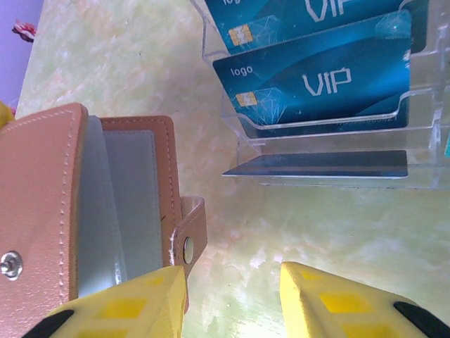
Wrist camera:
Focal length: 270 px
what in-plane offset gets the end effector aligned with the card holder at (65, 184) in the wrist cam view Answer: 5.3 cm left and 3.1 cm up
